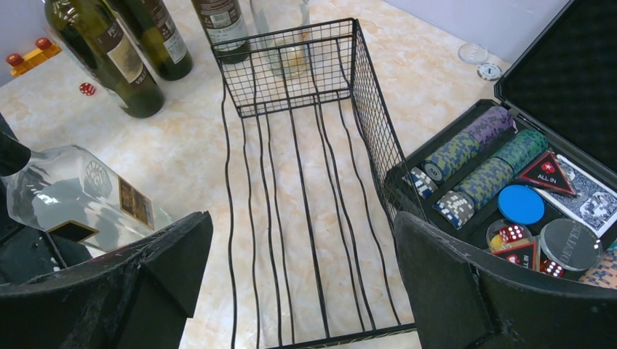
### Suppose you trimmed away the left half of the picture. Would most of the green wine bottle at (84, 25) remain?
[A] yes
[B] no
B

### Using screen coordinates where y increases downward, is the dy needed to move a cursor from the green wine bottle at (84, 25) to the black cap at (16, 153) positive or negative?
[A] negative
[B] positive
B

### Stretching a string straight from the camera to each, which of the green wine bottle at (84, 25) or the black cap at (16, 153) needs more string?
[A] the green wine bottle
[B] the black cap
A

